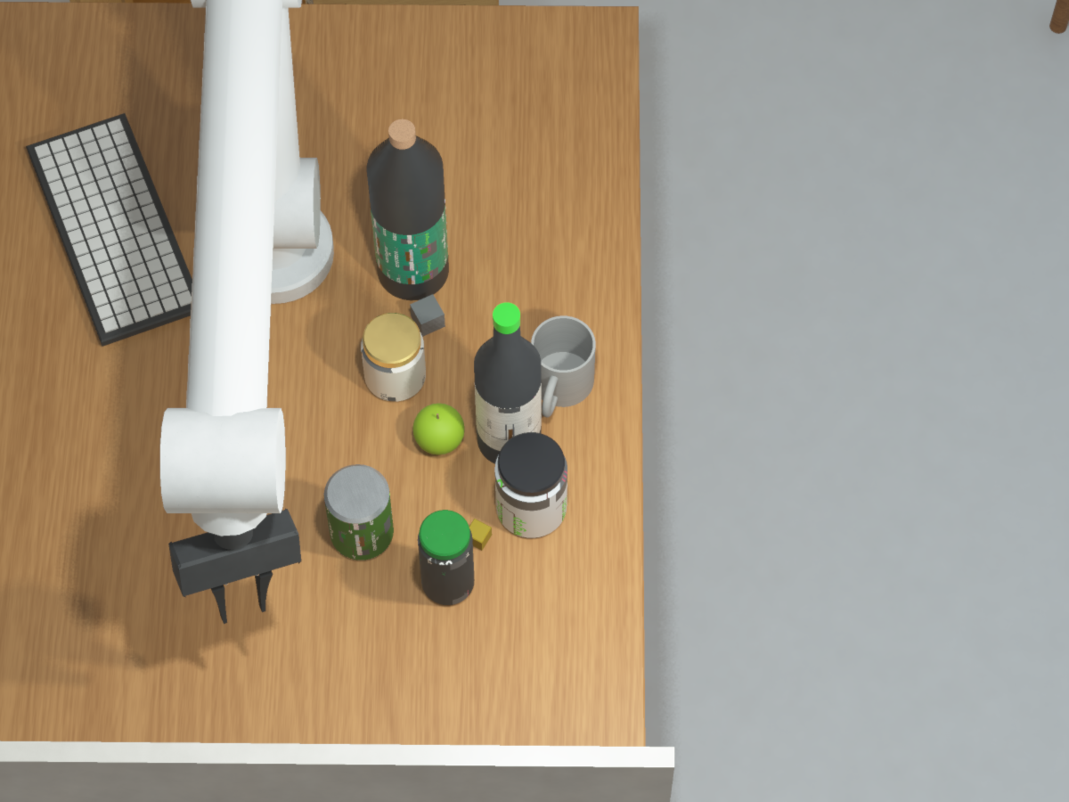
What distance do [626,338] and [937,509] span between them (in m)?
0.930

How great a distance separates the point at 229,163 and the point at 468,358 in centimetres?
52.0

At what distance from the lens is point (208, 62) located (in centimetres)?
295.3

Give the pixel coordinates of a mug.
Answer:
[565, 362]

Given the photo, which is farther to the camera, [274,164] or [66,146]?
[66,146]

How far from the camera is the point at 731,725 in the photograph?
154.57 inches

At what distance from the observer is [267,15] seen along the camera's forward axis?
2.968 metres

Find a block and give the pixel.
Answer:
(480, 534)

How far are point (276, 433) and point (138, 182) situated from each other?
28.76 inches

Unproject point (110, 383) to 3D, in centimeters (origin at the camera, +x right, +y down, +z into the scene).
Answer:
(-50.8, -2.1, 329.6)

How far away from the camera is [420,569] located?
312.0 cm

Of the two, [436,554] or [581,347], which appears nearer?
[436,554]

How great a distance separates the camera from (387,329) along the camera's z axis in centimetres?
321.8

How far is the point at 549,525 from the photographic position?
317.8 centimetres

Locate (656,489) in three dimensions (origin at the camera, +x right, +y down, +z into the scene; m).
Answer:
(0.182, 0.132, 4.097)

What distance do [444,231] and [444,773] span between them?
853 millimetres

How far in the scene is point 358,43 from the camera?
3.520 meters

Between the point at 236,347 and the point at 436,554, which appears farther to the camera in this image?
the point at 436,554

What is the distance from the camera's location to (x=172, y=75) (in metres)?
3.498
